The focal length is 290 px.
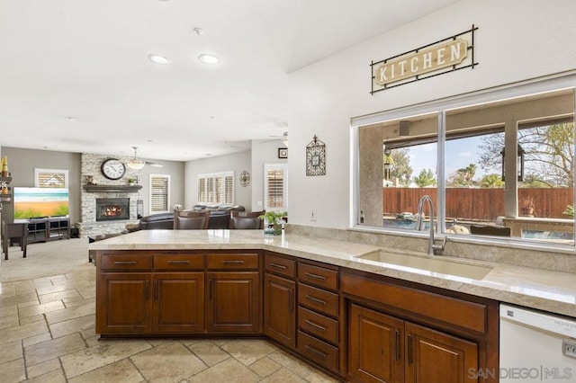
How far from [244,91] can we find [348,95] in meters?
1.74

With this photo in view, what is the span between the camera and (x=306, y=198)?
3.05 meters

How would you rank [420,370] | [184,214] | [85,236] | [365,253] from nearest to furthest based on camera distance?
[420,370]
[365,253]
[184,214]
[85,236]

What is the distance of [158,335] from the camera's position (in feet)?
8.71

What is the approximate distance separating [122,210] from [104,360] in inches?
349

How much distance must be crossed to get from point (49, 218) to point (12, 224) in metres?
2.38

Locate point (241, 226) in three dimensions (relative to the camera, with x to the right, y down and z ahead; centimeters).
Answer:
(-67, 50, 412)

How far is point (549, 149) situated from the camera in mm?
1855

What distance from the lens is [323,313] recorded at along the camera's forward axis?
2.14 meters

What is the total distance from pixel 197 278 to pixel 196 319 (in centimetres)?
38

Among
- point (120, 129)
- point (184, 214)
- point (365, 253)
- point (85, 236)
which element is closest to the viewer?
point (365, 253)

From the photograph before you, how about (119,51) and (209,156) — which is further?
(209,156)

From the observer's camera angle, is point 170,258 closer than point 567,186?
No

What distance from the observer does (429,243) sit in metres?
2.13

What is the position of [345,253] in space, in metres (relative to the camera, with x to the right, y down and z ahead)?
(0.43, 0.47, 2.17)

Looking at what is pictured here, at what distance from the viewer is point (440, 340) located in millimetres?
1589

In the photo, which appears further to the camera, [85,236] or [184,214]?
[85,236]

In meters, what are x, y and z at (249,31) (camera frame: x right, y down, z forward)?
(-0.33, -1.37, 2.46)

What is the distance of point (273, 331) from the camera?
8.24 feet

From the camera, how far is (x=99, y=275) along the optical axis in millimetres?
2549

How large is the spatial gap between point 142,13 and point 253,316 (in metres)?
2.63

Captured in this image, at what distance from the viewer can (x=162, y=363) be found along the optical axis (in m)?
2.30

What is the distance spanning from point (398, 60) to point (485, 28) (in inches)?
23.9
